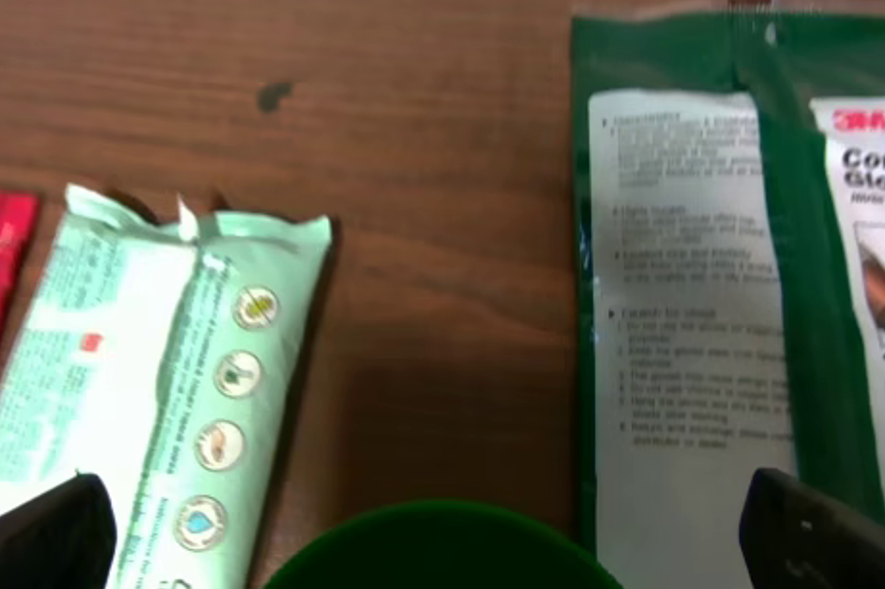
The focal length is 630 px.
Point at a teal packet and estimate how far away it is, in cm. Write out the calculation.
Position in the image: (152, 359)
Edge pixels: (3, 383), (274, 449)
Size in the image = sqrt((274 - 3)^2 + (449 - 383)^2) = 279 px
Actual size: about 7.6 cm
Depth = focal length * actual size / size in the image = 630 * 7.6 / 279 = 17.2 cm
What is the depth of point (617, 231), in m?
0.186
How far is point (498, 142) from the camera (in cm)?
21.1
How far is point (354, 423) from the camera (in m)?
0.178
